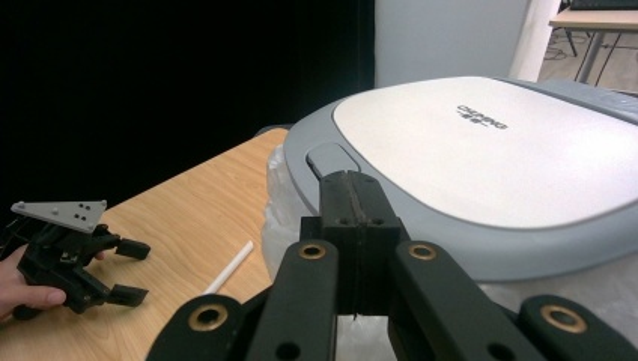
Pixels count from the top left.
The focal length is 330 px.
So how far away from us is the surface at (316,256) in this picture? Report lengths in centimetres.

7.0

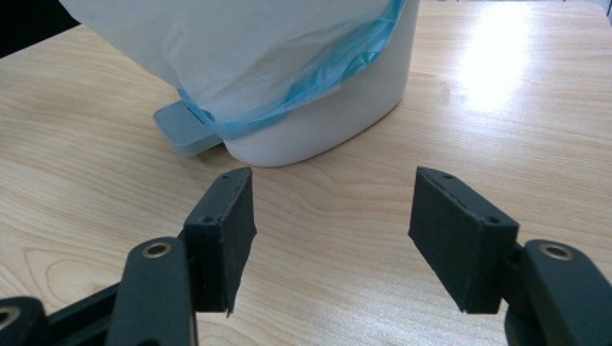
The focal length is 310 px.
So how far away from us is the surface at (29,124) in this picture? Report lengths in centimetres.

33.0

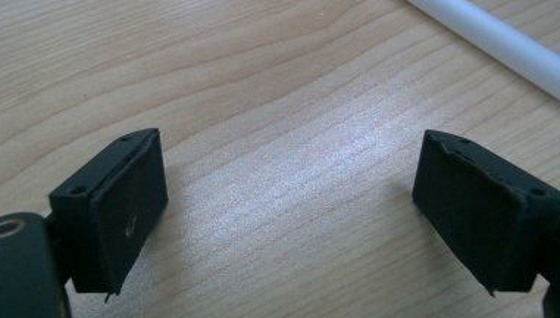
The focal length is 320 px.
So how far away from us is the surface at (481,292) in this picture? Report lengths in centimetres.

9.5

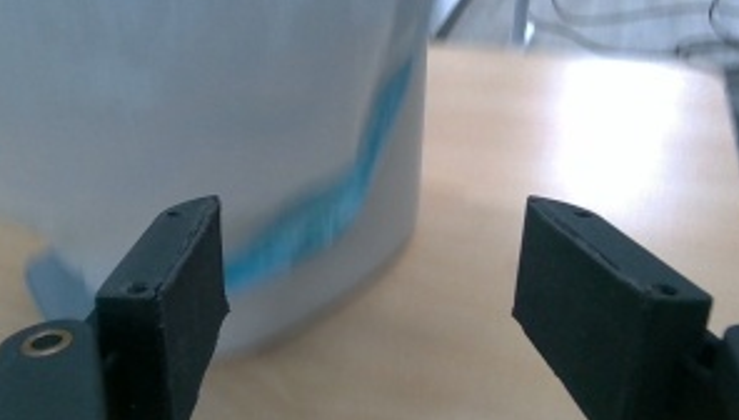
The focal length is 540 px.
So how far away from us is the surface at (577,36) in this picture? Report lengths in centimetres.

193.0

